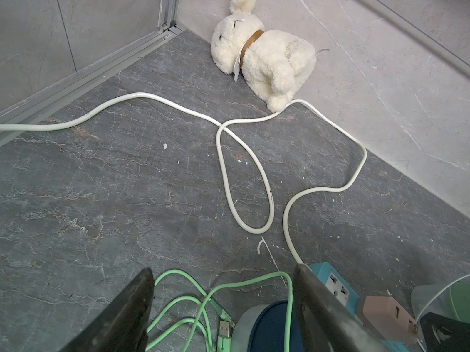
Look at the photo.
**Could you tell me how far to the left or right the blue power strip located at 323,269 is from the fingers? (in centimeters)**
13.7 centimeters to the right, roughly.

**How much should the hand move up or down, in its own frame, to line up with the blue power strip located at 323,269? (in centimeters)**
It's 15.1 centimeters down in the gripper's frame.

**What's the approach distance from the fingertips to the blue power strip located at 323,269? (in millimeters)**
121 millimeters from the fingertips.

